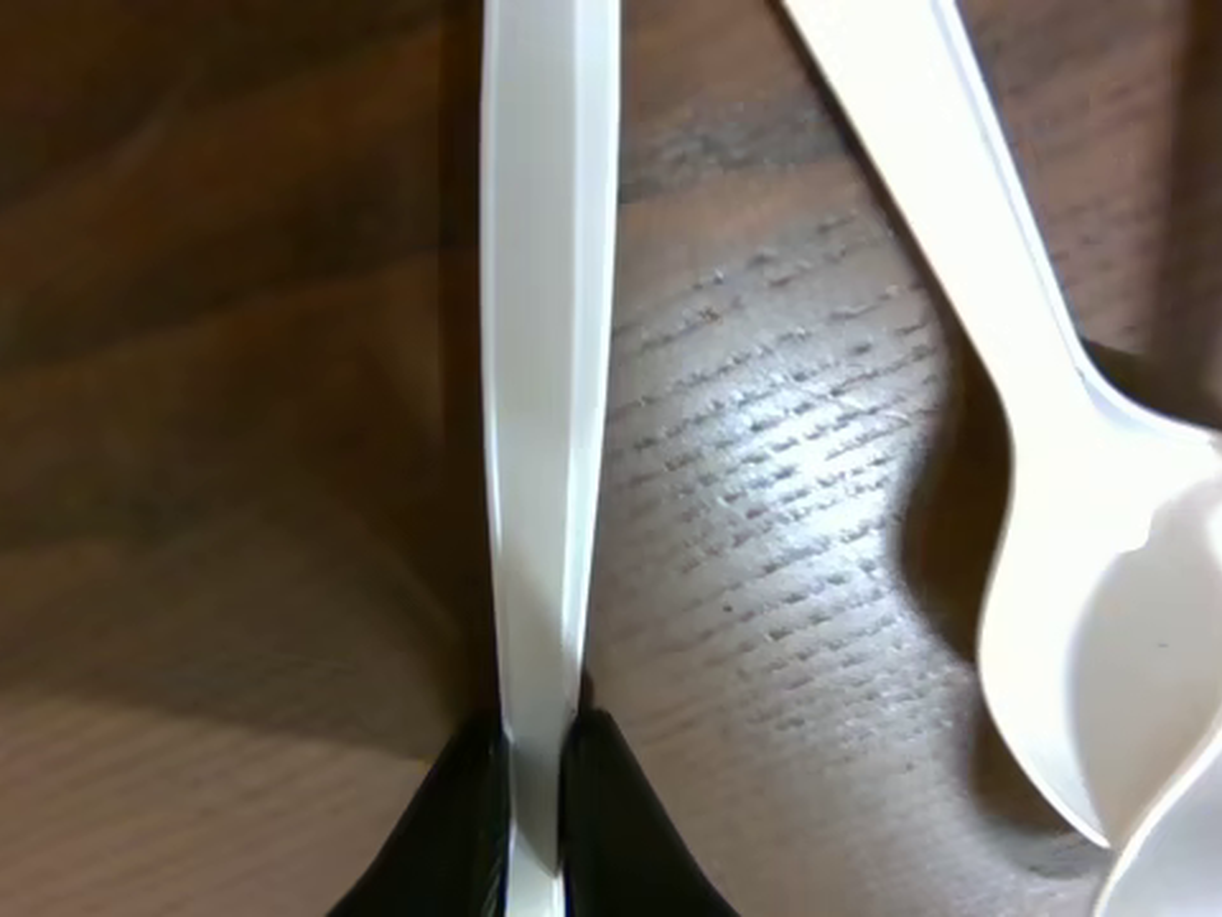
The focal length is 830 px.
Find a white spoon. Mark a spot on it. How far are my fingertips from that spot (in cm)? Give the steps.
Where the fingertips would meet: at (517, 753), depth ≈ 9.5 cm
White spoon: at (551, 36), depth ≈ 6.1 cm
Forward = object depth - fingertip depth = 6.1 - 9.5 = -3.4 cm
Right of the fingertips ≈ 0.3 cm
Down from the fingertips ≈ -6.5 cm
Distance = √(forward² + right² + down²) = √((-3.4)² + 0.3² + (-6.5)²) = 7.3 cm
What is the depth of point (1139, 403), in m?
0.082
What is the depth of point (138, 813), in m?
0.099
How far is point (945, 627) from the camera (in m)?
0.095
